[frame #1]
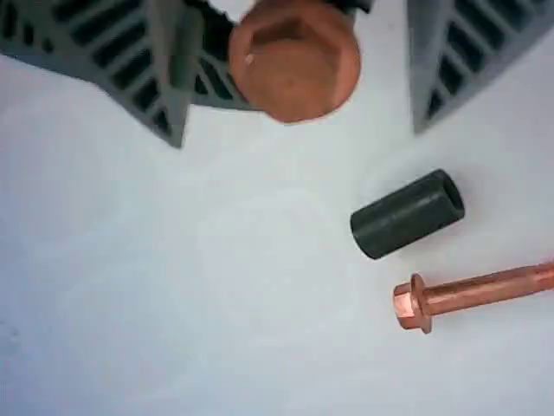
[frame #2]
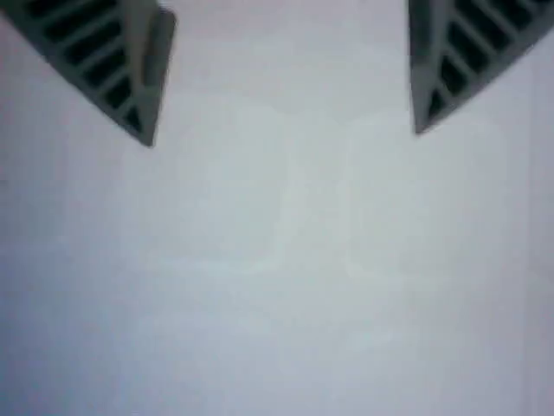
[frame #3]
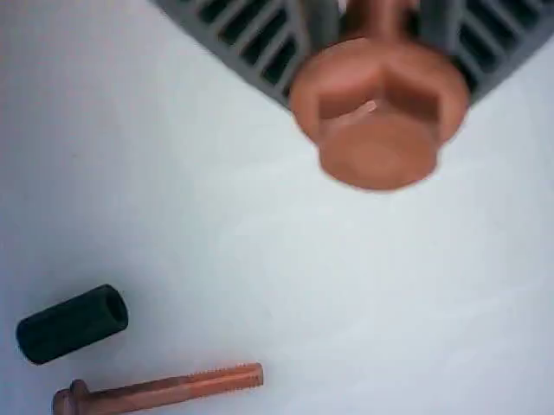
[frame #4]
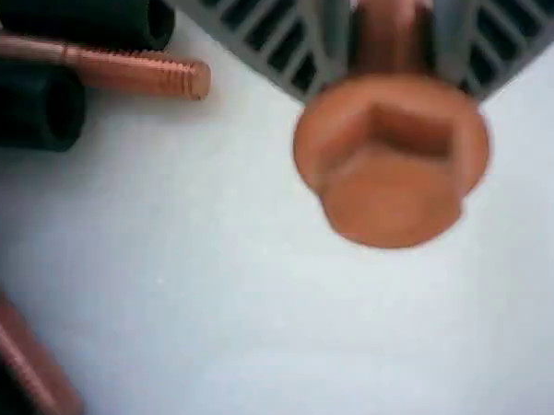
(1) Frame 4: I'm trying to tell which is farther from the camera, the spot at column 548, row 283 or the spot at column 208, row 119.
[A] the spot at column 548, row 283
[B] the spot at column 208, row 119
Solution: [A] the spot at column 548, row 283
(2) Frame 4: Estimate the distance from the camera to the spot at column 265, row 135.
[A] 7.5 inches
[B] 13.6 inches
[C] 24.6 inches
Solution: [A] 7.5 inches
